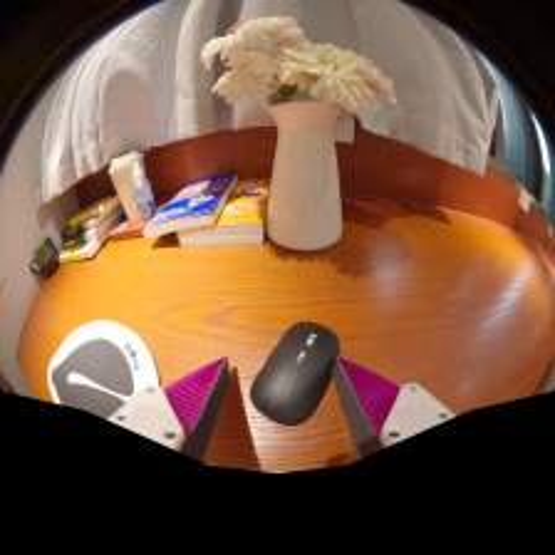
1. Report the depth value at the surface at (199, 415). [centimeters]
8.2 centimeters
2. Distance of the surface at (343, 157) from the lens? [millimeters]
427 millimeters
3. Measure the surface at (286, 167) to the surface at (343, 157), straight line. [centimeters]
24.6 centimeters
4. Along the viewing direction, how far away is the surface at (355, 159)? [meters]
0.428 meters
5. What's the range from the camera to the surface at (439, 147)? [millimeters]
230 millimeters
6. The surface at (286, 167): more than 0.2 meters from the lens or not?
yep
